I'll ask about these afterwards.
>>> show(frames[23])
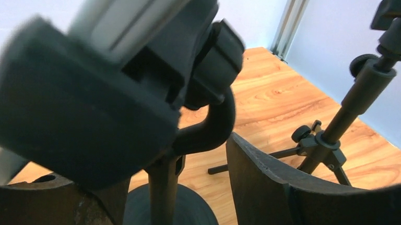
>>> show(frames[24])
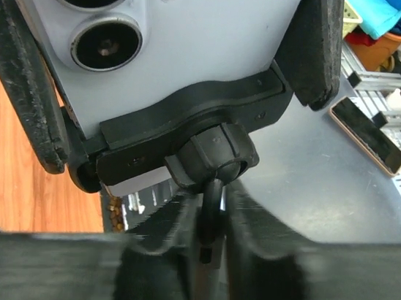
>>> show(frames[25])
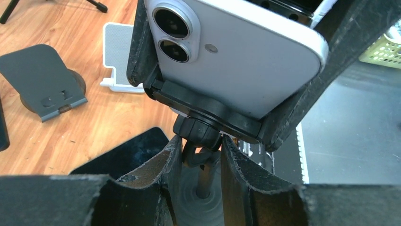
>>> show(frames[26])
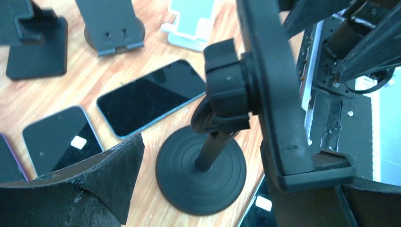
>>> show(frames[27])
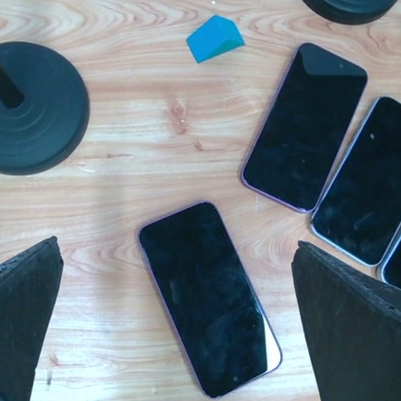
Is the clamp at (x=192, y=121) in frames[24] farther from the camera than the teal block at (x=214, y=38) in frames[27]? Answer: no
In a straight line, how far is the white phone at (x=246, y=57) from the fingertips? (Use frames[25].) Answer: 0.08m
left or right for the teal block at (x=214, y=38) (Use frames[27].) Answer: right
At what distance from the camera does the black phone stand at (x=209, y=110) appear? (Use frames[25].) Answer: 0.11m
